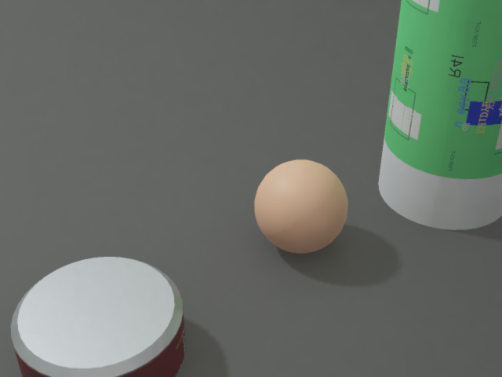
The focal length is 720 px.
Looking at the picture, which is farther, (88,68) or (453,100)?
(88,68)

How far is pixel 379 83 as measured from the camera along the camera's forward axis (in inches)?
24.72

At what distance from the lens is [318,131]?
56.2cm

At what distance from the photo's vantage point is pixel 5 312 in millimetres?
403

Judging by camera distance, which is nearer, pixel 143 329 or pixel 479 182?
pixel 143 329

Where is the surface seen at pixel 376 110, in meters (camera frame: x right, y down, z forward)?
(0.103, -0.064, 0.589)

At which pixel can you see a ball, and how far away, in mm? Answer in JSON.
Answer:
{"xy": [300, 206], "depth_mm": 408}

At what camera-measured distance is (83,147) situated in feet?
1.783

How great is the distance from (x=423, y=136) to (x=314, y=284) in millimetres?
112

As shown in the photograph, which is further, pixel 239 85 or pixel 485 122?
pixel 239 85

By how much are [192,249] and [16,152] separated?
17.9cm

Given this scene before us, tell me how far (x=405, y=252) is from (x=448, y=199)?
0.141ft

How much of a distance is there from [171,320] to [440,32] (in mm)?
213

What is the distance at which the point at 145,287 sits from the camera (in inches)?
14.54

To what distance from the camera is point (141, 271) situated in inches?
14.93

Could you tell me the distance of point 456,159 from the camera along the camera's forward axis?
43.2 centimetres

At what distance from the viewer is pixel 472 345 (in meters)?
0.383

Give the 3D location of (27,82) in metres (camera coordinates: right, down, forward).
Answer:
(-0.196, -0.093, 0.629)
